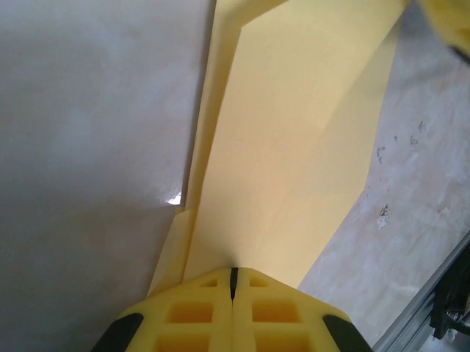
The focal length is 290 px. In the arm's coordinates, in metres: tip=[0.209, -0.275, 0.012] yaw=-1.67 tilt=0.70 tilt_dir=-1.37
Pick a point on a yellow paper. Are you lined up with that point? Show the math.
Yellow paper: pixel (281, 188)
Going straight down, the gripper lands at: (228, 280)
Gap right in the image ≈ 0.020 m
Gap up in the image ≈ 0.029 m
Image right, in the arm's axes = (cos(yaw), sin(yaw)) = (cos(-1.67), sin(-1.67)) = (-0.099, -0.995)
Image up, in the arm's axes = (-sin(yaw), cos(yaw)) = (0.995, -0.099)
Move = gap right × image right + gap up × image up = 0.020 × (-0.099, -0.995) + 0.029 × (0.995, -0.099) = (0.027, -0.023) m
Goal = tip + move = (0.209, -0.275) + (0.027, -0.023) = (0.236, -0.298) m
Distance to move = √(0.027² + (-0.023)²) = 0.035 m
Lined up (within 0.02 m)? 0.035 ≥ 0.02, so no
